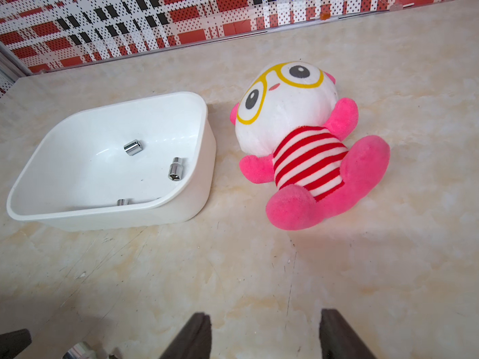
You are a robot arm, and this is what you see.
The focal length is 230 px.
Estimate the sideways and vertical offset of the pink plush doll from the gripper's line of sight. (in inches)
right: 1.2; up: 1.5
How deep is the pink plush doll relative to the fingertips, in the gripper's pointing direction? (in inches) Digits only.
6.2
